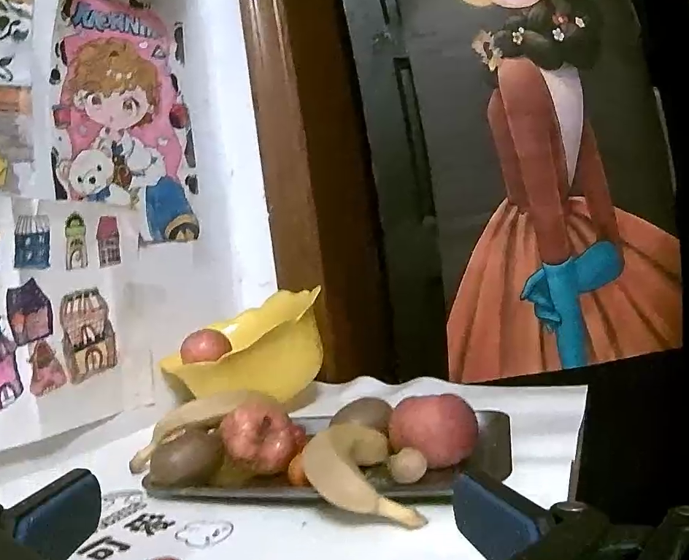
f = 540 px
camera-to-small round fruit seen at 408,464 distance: 15.4 inches
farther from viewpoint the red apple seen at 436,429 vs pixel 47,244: pixel 47,244
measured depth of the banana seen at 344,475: 13.3 inches
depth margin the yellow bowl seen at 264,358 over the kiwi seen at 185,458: 7.2 inches
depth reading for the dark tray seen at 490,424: 19.2 inches
